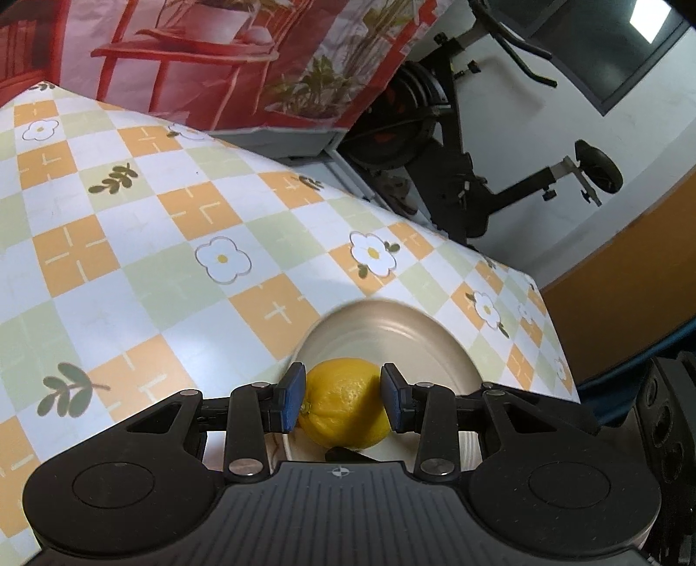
Q1. which is nearer, the spot at <110, 432> or the spot at <591, 222>
A1. The spot at <110, 432>.

Q2. which is nearer, the spot at <463, 305> or the spot at <525, 165>
A2. The spot at <463, 305>.

Q3. which is nearer, the spot at <212, 74> or the spot at <478, 151>
A3. The spot at <212, 74>.

Q4. The spot at <71, 213> closer than 8 centimetres to the lens? (Y/N)
A4. N.

Q5. Please determine how far apart the spot at <478, 151> and the spot at <110, 432> are. (Unit: centimetres)
A5. 149.3 centimetres.

